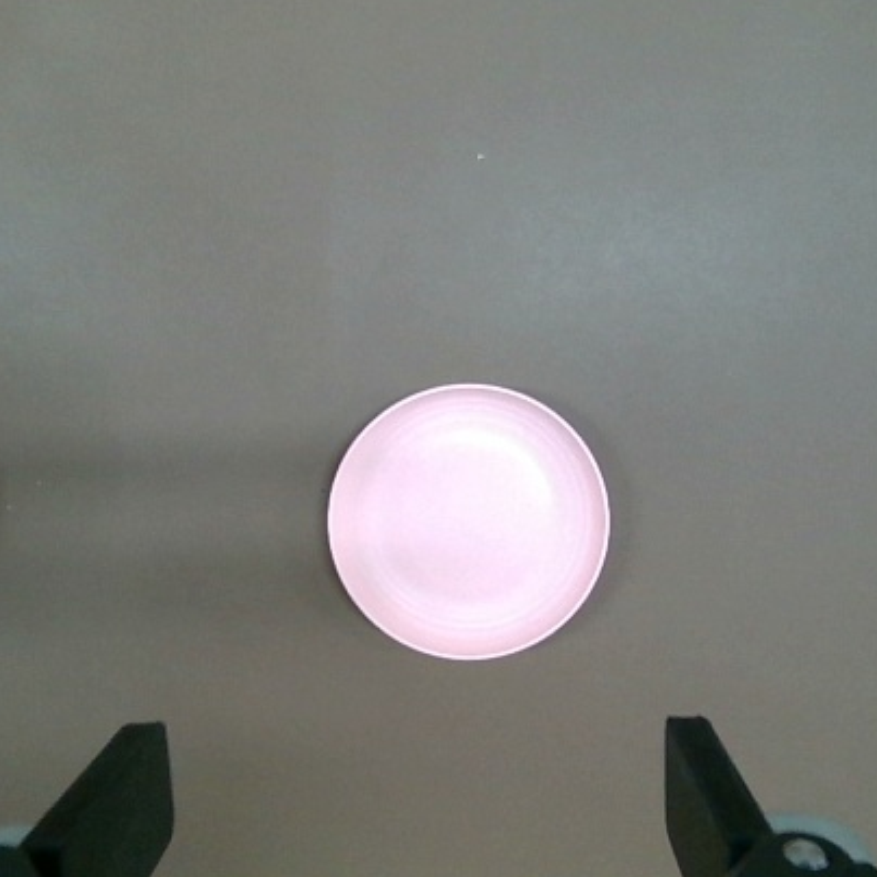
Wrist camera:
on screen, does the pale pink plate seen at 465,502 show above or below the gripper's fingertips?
In the photo, the pale pink plate seen at 465,502 is above the gripper's fingertips.
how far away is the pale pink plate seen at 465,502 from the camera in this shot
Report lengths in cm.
Somewhere near 60.4 cm.
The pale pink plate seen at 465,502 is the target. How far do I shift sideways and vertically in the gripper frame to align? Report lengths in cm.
Move the gripper 0.9 cm right and 4.2 cm down.
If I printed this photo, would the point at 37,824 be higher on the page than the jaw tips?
No.
